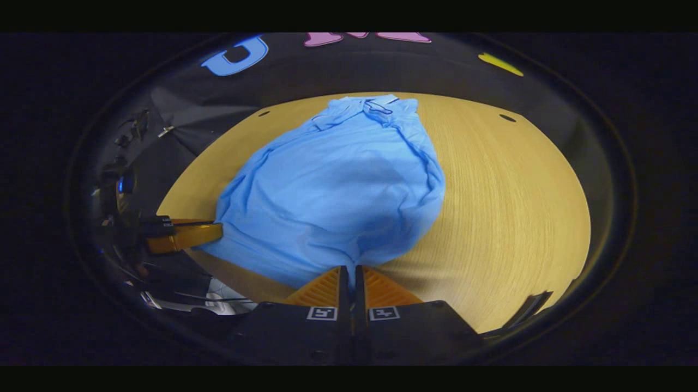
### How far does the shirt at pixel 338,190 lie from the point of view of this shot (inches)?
~8.3 inches

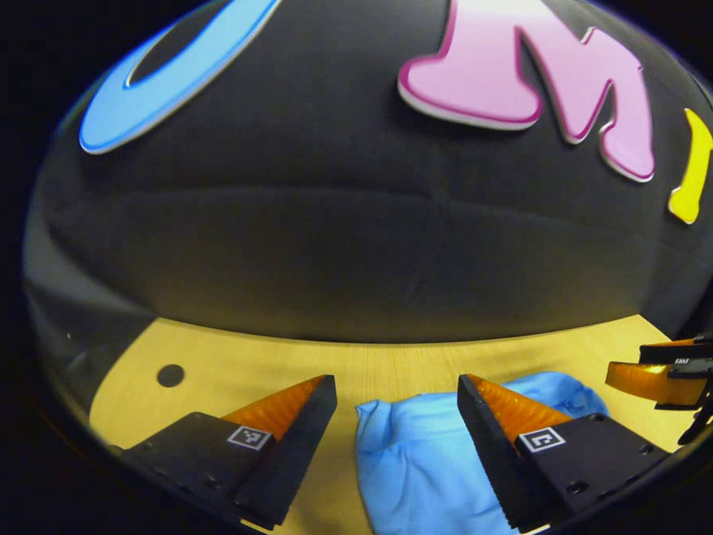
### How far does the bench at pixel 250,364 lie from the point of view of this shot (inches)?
~12.0 inches

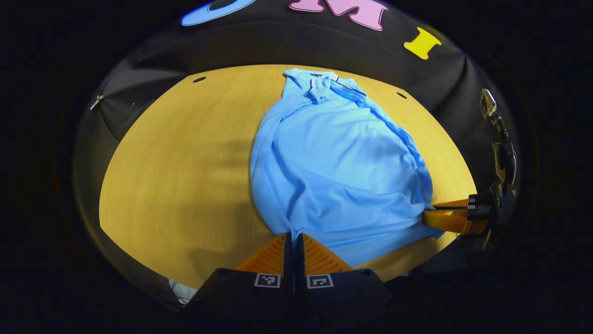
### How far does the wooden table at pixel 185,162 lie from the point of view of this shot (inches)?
~6.9 inches

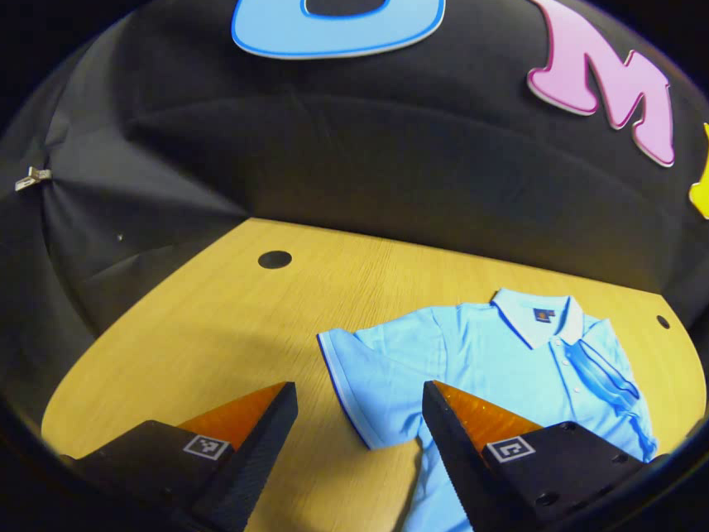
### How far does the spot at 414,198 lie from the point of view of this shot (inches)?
~14.9 inches

